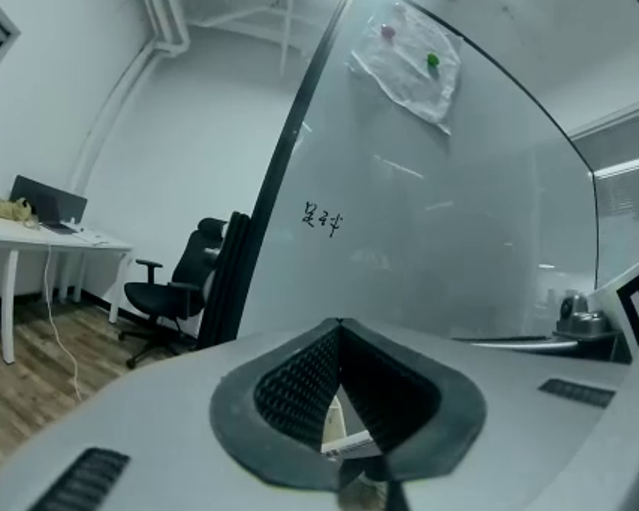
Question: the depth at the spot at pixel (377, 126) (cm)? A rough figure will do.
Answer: Its depth is about 28 centimetres.

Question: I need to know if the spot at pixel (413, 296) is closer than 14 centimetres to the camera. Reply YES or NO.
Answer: NO

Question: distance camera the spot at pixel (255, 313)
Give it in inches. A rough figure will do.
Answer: I'd estimate 10 inches.

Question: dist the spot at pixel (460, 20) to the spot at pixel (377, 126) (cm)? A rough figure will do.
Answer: It's about 198 centimetres.

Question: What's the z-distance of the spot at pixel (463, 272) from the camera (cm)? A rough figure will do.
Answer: The depth is 33 centimetres.

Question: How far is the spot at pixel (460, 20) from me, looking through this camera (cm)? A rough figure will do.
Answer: I'd estimate 94 centimetres.

